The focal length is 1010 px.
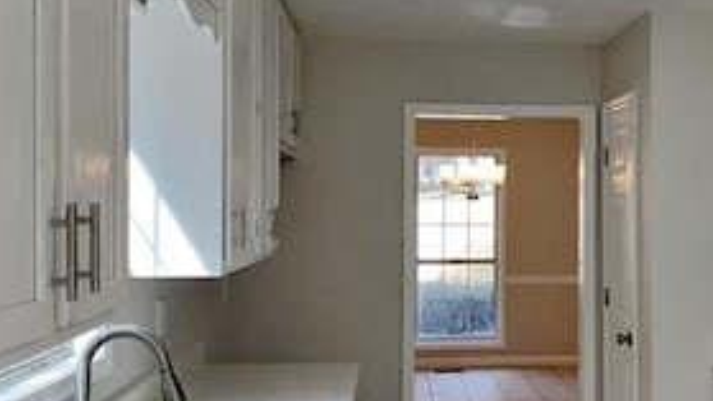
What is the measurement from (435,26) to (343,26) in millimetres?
433

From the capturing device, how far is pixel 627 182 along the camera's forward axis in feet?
15.2

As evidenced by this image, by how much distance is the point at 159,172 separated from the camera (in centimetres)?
273

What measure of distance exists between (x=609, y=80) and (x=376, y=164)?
1244 mm

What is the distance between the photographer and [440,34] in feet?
16.1

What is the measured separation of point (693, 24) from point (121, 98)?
3.14m

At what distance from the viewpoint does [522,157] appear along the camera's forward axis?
997 cm

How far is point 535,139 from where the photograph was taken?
9960 millimetres

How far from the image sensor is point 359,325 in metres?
5.13

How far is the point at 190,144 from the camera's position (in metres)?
2.75

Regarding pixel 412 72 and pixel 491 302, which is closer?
pixel 412 72

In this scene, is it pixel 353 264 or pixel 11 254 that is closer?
pixel 11 254

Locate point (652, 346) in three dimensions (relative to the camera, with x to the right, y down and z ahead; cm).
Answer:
(127, 62, 418)

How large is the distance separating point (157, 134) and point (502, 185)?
748 cm

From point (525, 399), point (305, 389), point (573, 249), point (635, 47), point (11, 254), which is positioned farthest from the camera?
point (573, 249)

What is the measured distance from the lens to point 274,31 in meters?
3.84

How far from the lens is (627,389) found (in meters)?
4.66

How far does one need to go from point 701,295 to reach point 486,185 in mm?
5607

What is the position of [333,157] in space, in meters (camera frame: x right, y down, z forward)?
(-0.11, -0.22, 5.16)

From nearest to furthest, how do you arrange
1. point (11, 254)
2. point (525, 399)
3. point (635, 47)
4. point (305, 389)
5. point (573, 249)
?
1. point (11, 254)
2. point (305, 389)
3. point (635, 47)
4. point (525, 399)
5. point (573, 249)

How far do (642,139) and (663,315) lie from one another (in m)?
0.79

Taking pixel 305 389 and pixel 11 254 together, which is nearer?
pixel 11 254

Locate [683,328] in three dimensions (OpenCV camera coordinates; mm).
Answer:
(1400, 544, 4156)
